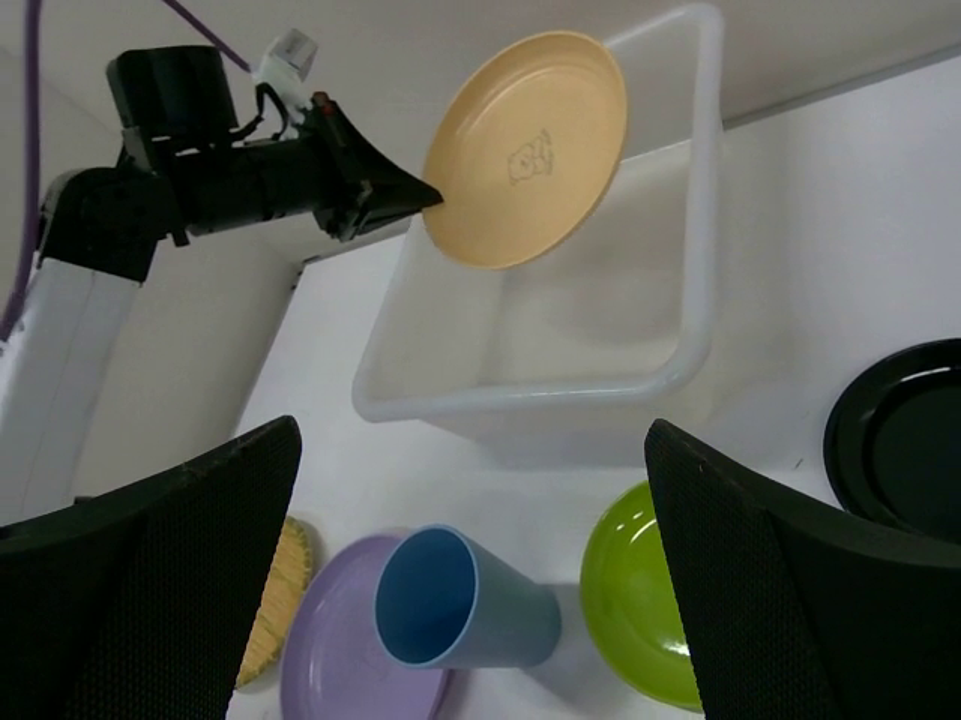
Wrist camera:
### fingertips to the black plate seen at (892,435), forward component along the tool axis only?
12.3 centimeters

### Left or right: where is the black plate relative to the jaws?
right

